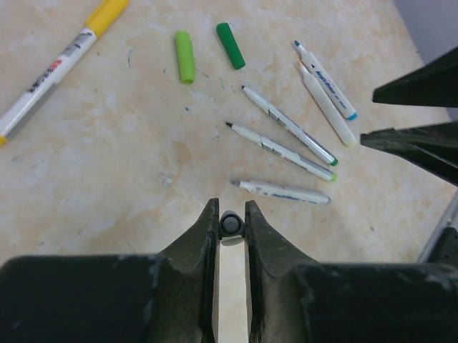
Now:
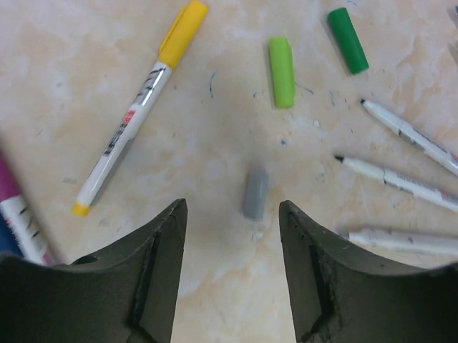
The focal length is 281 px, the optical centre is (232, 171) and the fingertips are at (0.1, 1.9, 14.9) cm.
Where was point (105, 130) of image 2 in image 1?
[28, 76]
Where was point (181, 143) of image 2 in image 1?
[101, 97]
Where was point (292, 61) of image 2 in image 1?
[192, 52]
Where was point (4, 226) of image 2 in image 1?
out of view
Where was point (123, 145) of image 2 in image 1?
[48, 86]
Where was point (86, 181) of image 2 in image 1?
[6, 113]
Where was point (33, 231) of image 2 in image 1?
out of view
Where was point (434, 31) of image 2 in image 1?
[284, 52]
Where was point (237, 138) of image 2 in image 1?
[150, 101]
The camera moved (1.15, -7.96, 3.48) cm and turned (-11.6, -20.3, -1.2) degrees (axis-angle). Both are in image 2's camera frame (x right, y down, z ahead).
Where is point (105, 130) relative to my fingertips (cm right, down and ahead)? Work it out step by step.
In image 1: (28, 76)
Lens distortion: small
With the camera's turn undone = (28, 76) rotated by (11.6, 20.3, 1.2) degrees = (145, 27)
Disparity in y = 27 - 130 = -103 px
Pixels from centre = 27 - 171 = -144 px
Depth = (focal length × move down - pixels from centre × move ahead) / disparity = (281 × (-7.96) - (-144) × 3.48) / (-103) = (-2236.76 - (-501.12)) / (-103) = -1735.64 / (-103) = 16.9 cm
Right of the camera = (x - centre x) × depth / focal length = (105 - 232) × 16.9 / 281 = -7.6 cm
Down from the camera = (y - centre y) × depth / focal length = (130 - 171) × 16.9 / 281 = -2.5 cm
Offset = (right, down, depth) - fingertips = (-7.6, -2.5, 16.9) - (0.1, 1.9, 14.9) = (-7.7, -4.4, 2.0) cm
Between the fingers? no
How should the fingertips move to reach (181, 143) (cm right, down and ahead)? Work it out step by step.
In image 1: (101, 97)
Lens distortion: small
With the camera's turn undone = (101, 97) rotated by (11.6, 20.3, 1.2) degrees = (206, 40)
Disparity in y = 40 - 143 = -103 px
Pixels from centre = 40 - 171 = -131 px
Depth = (focal length × move down - pixels from centre × move ahead) / disparity = (281 × (-7.96) - (-131) × 3.48) / (-103) = (-2236.76 - (-455.88)) / (-103) = -1780.88 / (-103) = 17.3 cm
Right of the camera = (x - centre x) × depth / focal length = (181 - 232) × 17.3 / 281 = -3.1 cm
Down from the camera = (y - centre y) × depth / focal length = (143 - 171) × 17.3 / 281 = -1.7 cm
Offset = (right, down, depth) - fingertips = (-3.1, -1.7, 17.3) - (0.1, 1.9, 14.9) = (-3.2, -3.6, 2.4) cm
Between the fingers? no
